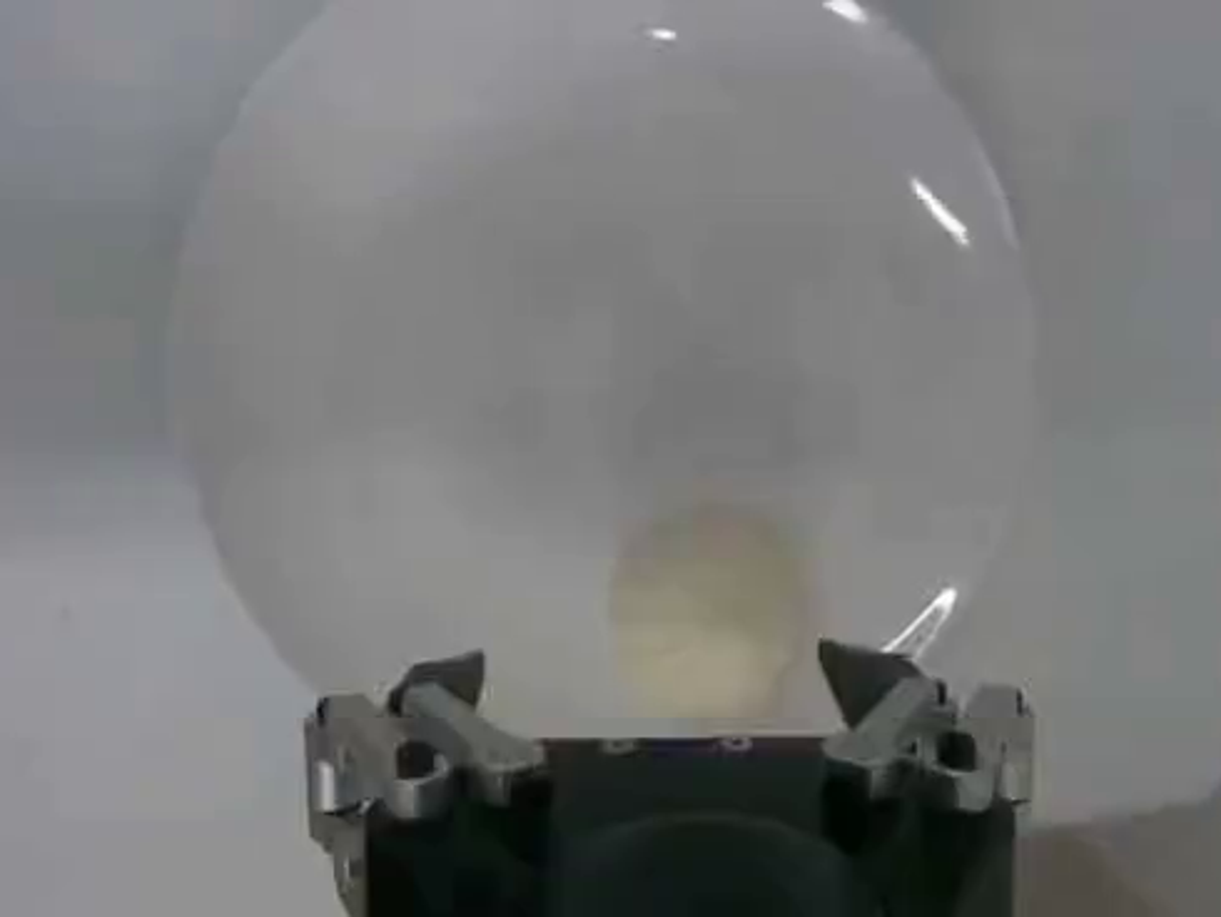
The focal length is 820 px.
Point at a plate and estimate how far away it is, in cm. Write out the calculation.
Position in the image: (439, 375)
Opposite edges: (173, 367), (1030, 367)
Size in pixels = 1030 − 173 = 857 px
True size ≈ 31.9 cm
Depth = focal length × true size ÷ size in pixels = 820 × 31.9 ÷ 857 = 30.5 cm
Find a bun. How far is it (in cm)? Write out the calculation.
Position in the image: (708, 611)
Opposite edges: (695, 512), (727, 716)
Size in pixels = √((727 − 695)² + (716 − 512)²) = 206 px
True size ≈ 8.5 cm
Depth = focal length × true size ÷ size in pixels = 820 × 8.5 ÷ 206 = 33.8 cm
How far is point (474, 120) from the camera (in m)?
0.278
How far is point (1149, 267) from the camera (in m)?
0.344
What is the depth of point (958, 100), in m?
0.320
